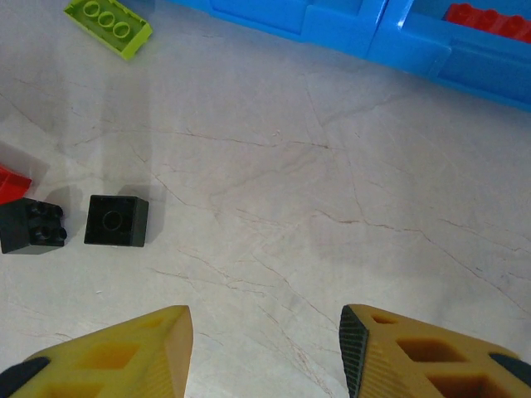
<question>Is the claw left of the lime-green lego located at (x=109, y=21)? Return a boolean.</question>
<answer>False</answer>
<question>Which way must the red lego located at (x=513, y=26) move, left or right in the image, to line up with the gripper?</question>
<answer>Left.</answer>
<question>Quick question: up or down in the image to get the gripper away from the red lego located at (x=513, y=26)?</question>
<answer>Down.</answer>
